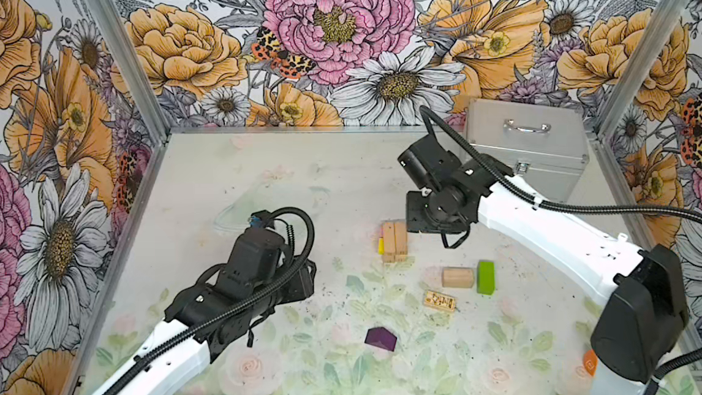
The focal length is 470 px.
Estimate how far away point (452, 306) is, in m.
0.915
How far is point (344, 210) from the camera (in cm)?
107.7
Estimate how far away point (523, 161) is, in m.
1.001
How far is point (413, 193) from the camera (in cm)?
77.6
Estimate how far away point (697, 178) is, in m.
0.940
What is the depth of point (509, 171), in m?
0.602
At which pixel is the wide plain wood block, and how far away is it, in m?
(452, 277), 0.935 m
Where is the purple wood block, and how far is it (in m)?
(384, 339), 0.877 m
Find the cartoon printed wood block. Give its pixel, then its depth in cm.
(440, 302), 91.7 cm
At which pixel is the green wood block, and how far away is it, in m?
(486, 272), 0.945 m
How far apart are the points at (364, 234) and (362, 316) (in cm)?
18.8
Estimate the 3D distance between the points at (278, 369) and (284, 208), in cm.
34.3
